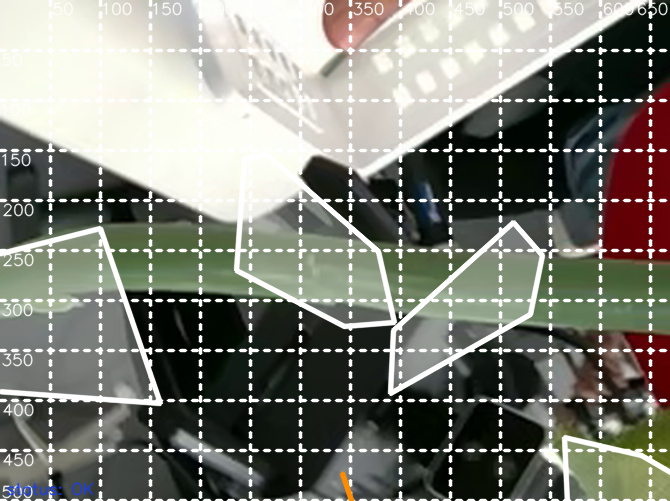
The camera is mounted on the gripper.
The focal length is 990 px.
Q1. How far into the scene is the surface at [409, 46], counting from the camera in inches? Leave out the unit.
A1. 35.5

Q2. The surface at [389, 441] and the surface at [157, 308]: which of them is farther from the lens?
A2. surface at [157, 308]

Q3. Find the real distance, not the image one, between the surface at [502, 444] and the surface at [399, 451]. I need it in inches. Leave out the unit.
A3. 2.0

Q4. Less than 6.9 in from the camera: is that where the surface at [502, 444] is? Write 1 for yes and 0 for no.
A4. 0

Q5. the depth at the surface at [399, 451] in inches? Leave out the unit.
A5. 15.3

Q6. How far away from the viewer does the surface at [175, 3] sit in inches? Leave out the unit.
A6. 27.7

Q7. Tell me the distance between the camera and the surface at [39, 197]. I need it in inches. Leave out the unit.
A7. 91.3

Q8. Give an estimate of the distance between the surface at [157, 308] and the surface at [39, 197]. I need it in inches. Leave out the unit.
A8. 16.0

